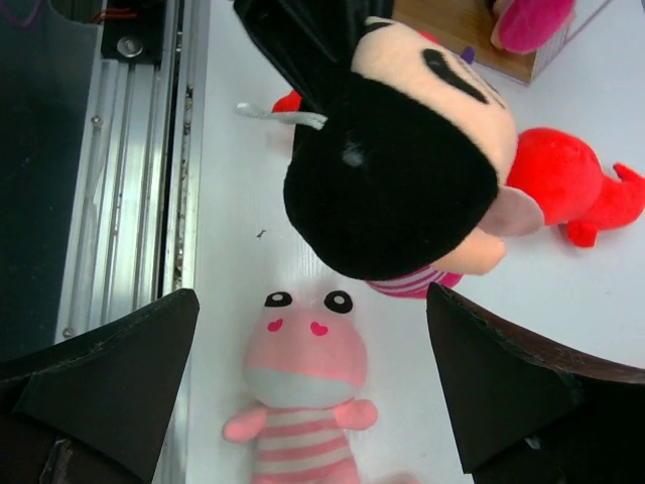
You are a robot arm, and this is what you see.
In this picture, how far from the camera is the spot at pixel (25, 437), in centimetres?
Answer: 6.5 centimetres
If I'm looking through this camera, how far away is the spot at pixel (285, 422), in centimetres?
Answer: 34.3 centimetres
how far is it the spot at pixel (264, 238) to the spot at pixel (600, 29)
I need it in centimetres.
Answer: 62.8 centimetres
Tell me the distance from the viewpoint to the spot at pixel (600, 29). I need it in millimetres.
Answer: 623 millimetres
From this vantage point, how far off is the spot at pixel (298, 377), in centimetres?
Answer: 34.2 centimetres
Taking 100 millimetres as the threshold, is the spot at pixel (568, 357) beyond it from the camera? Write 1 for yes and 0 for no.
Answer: 0
